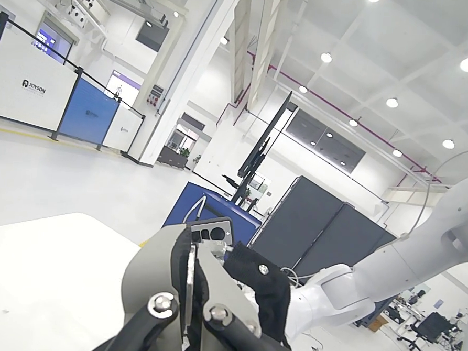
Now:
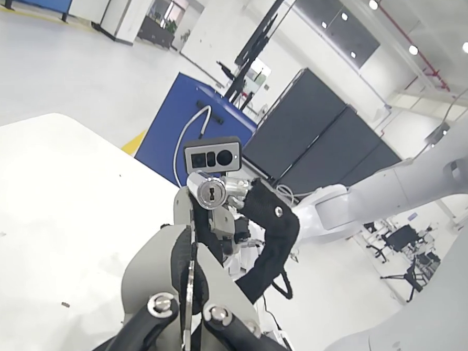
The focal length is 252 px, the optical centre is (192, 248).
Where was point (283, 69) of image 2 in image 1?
[282, 179]
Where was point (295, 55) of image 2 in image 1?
[291, 167]
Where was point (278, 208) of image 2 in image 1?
[262, 266]
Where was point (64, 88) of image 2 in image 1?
[92, 199]
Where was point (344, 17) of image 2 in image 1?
[329, 135]
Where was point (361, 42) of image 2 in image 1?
[348, 153]
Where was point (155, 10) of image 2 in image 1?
[172, 141]
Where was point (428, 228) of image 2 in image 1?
[459, 315]
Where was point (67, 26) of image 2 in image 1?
[100, 153]
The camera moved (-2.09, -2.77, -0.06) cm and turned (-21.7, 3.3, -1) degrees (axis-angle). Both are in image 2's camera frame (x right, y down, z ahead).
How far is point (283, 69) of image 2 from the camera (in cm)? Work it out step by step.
Same point in image 1: (282, 179)
Lens distortion: too large to triangulate
Estimated depth ~ 538.0 cm
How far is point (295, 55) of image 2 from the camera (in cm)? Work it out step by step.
Same point in image 1: (291, 167)
Lens distortion: too large to triangulate
Estimated depth ~ 523.3 cm
